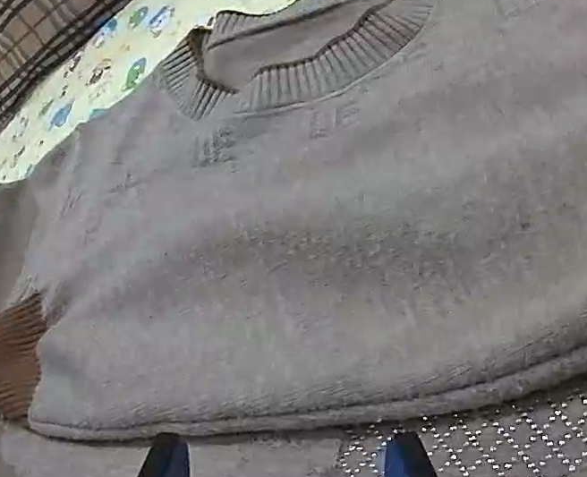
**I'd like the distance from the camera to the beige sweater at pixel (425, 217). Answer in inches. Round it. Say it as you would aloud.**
Seven inches

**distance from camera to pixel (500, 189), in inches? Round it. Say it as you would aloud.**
Six inches

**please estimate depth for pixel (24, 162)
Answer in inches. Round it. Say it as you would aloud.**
Eighteen inches

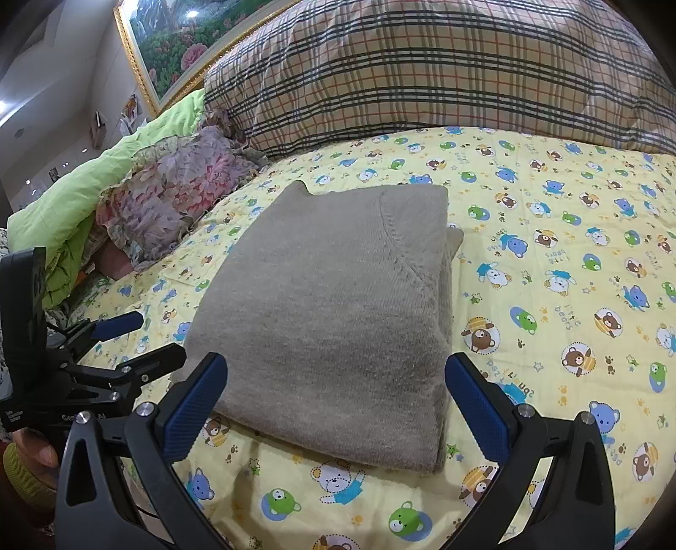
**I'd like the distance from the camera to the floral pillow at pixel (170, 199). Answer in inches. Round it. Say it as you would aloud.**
Twenty inches

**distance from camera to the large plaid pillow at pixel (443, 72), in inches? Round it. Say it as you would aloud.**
Thirteen inches

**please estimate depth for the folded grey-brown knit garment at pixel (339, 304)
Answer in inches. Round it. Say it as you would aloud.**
Seven inches

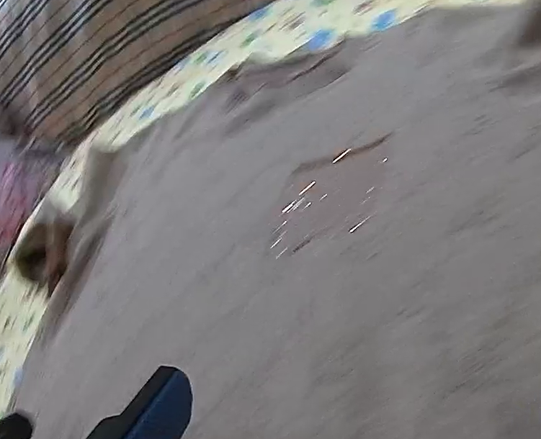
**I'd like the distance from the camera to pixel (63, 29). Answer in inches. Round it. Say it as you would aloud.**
Twenty-six inches

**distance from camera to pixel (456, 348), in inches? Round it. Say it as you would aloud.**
Six inches

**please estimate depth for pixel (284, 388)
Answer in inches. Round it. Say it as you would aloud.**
Eight inches

